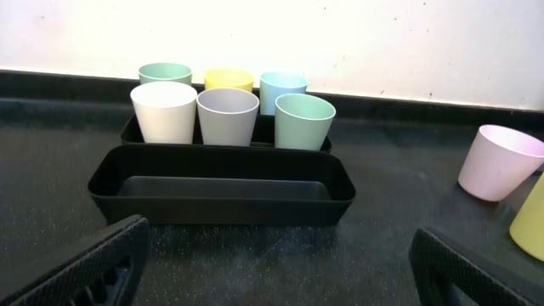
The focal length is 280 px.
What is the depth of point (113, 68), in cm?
45.1
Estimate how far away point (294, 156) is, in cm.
33.0
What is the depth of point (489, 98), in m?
0.541
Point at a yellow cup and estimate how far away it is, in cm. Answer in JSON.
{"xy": [219, 77], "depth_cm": 40.6}
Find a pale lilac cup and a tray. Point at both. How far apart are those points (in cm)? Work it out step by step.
Pale lilac cup: pixel (505, 157), depth ≈ 32.6 cm
Tray: pixel (176, 184), depth ≈ 32.6 cm
Gap in the image plane ≈ 39.4 cm
Depth gap = 32.6 − 32.6 = 0.0 cm
Straight-line distance = √(gap in the image plane² + depth gap²) = √(39.4² + 0.0²) = 39.4 cm
